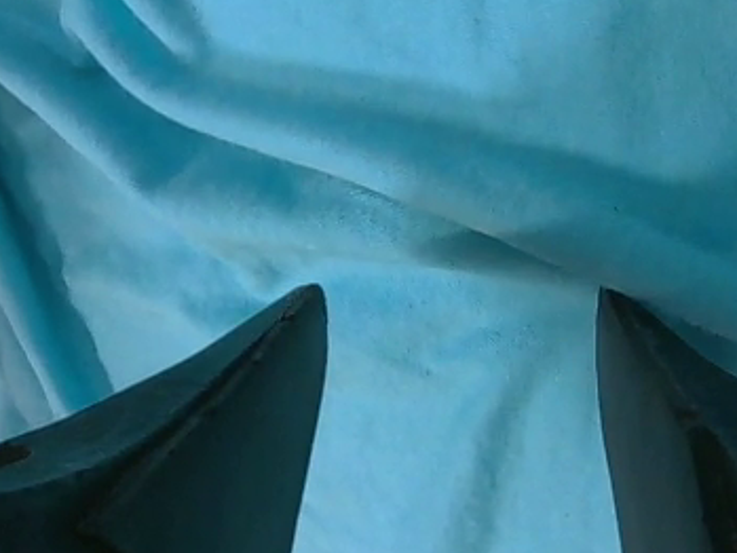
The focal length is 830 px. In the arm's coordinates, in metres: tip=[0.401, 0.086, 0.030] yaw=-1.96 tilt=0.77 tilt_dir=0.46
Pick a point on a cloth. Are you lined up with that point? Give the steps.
Cloth: at (459, 15)
Where the gripper would land if lowered vertically: (494, 283)
Gap right in the picture ≈ -0.008 m
Gap up in the picture ≈ 0.049 m
Picture right, in the arm's axes = (cos(yaw), sin(yaw)) = (cos(-1.96), sin(-1.96)) = (-0.379, -0.925)
Picture up, in the arm's axes = (-sin(yaw), cos(yaw)) = (0.925, -0.379)
Move = gap right × picture right + gap up × picture up = -0.008 × (-0.379, -0.925) + 0.049 × (0.925, -0.379) = (0.048, -0.011) m
Goal = tip + move = (0.401, 0.086) + (0.048, -0.011) = (0.449, 0.075) m
Distance to move = √(0.048² + (-0.011)²) = 0.049 m
Lined up (within 0.02 m)? 0.049 ≥ 0.02, so no
